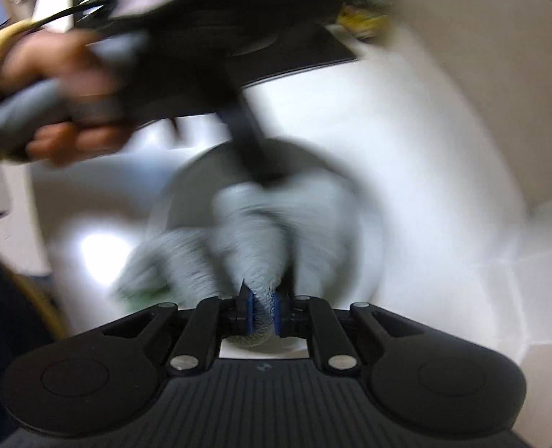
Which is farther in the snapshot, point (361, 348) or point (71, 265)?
point (71, 265)

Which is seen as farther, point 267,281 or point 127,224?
point 127,224

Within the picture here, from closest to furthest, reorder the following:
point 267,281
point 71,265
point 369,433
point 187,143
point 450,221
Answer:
point 369,433, point 267,281, point 71,265, point 187,143, point 450,221

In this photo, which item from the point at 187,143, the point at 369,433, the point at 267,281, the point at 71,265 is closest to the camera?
the point at 369,433

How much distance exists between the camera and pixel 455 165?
0.389m

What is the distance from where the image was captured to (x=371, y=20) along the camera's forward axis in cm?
36.7

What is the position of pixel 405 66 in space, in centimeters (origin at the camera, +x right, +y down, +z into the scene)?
(23.6, -28.4, 38.6)

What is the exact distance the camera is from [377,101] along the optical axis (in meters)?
0.408

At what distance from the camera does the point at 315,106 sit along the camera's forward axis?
0.369 metres

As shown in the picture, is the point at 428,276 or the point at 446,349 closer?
the point at 446,349

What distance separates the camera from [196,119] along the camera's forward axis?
31.7 cm

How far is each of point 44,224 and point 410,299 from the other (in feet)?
1.543

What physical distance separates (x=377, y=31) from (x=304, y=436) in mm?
568

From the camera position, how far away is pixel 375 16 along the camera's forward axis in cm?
36.6

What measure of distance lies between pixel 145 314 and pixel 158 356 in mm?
20

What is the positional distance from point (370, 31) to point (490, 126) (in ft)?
0.892

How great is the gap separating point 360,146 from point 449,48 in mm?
240

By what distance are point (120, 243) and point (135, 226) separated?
25 mm

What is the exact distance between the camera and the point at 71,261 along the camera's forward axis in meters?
0.232

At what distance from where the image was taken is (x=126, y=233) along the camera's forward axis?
0.845 ft

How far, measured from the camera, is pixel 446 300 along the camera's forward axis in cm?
33.4

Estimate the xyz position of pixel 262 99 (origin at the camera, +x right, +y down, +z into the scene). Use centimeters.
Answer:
(-1.9, -17.3, 34.9)

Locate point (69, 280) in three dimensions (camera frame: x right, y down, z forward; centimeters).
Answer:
(-22.4, 6.2, 22.7)
